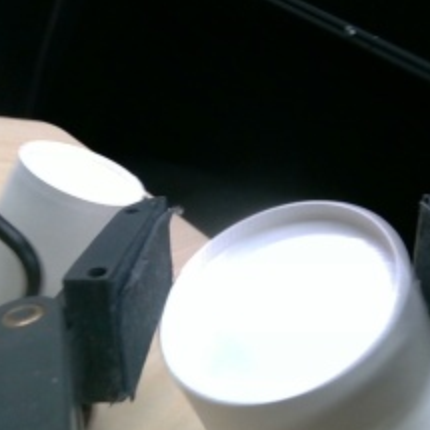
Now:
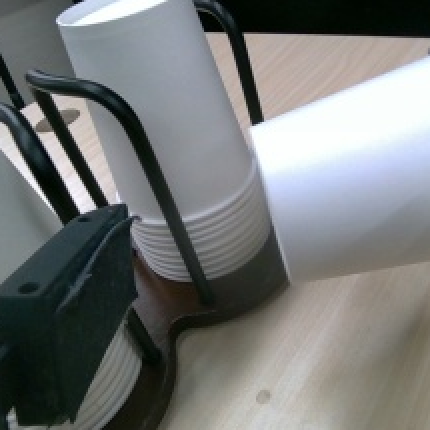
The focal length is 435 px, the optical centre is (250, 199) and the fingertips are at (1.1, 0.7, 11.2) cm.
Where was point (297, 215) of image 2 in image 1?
out of view
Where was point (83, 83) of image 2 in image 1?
[4, 223]
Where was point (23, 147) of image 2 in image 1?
out of view
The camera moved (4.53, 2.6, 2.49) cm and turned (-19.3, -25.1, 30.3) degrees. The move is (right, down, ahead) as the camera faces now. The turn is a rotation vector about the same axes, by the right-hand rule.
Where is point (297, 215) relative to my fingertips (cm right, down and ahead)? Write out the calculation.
Match in image 1: out of view, so can't triangulate
Estimated depth ≈ 11.9 cm
Right of the camera = (x - centre x) * depth / focal length = (297 - 250) * 11.9 / 435 = 1.3 cm
Down from the camera = (y - centre y) * depth / focal length = (215 - 199) * 11.9 / 435 = 0.4 cm
From the fingertips = (right, down, depth) - fingertips = (1.3, 0.4, 11.9) - (1.1, 0.7, 11.2) = (0.2, -0.3, 0.7) cm
Would the fingertips close on that exact spot? maybe
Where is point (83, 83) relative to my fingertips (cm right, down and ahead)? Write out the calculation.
Match in image 1: (4, 223)
Lens distortion: small
Corrected for the turn = (4, 223) rotated by (19.3, 25.1, -30.3) degrees = (213, 146)
Disparity in x = 213 - 83 = 130 px
Pixels from centre = 213 - 250 = -37 px
Depth = (focal length * move right - pixels from centre * move ahead) / disparity = (435 * 4.53 - (-37) * 2.49) / 130 = (1970.55 - (-92.13)) / 130 = 2062.68 / 130 = 15.9 cm
Right of the camera = (x - centre x) * depth / focal length = (83 - 250) * 15.9 / 435 = -6.1 cm
Down from the camera = (y - centre y) * depth / focal length = (83 - 199) * 15.9 / 435 = -4.2 cm
From the fingertips = (right, down, depth) - fingertips = (-6.1, -4.2, 15.9) - (1.1, 0.7, 11.2) = (-7.2, -4.9, 4.7) cm
Would the fingertips close on that exact spot? no
